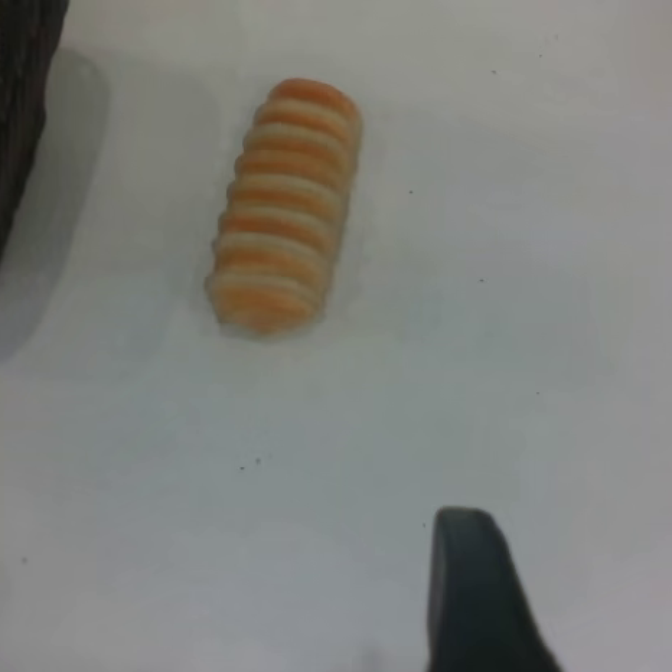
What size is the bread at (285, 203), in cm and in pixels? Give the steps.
Physical size ~ 13.8 cm
Opposite edges: (255, 332), (315, 83)
Size in pixels = sqrt((315 - 255)**2 + (332 - 83)**2) = 256 px
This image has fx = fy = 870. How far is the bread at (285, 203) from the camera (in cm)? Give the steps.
Depth = focal length * physical size / size in pixels = 870 * 13.8 / 256 = 46.9 cm
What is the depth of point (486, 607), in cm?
9.7
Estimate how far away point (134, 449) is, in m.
0.441
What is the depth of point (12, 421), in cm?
44.4
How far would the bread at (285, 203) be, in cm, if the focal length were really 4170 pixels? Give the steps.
Depth = focal length * physical size / size in pixels = 4170 * 13.8 / 256 = 224.8 cm
